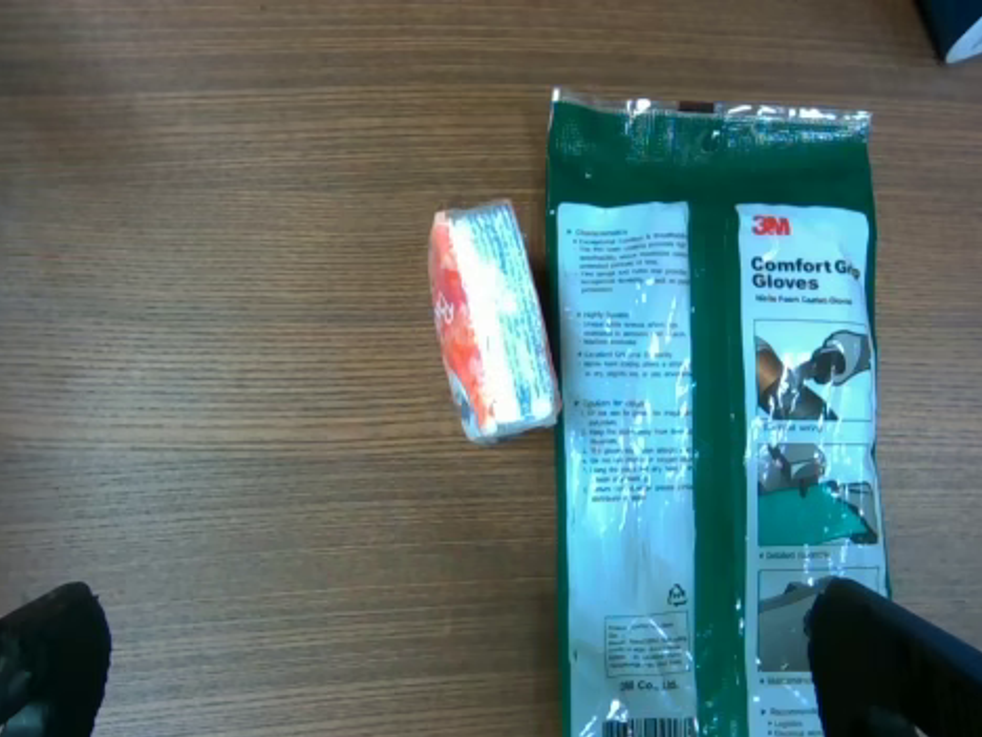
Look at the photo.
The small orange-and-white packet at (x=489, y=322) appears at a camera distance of 21 centimetres.
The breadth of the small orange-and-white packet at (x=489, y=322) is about 3 centimetres.
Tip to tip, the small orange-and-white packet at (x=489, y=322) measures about 7 centimetres.
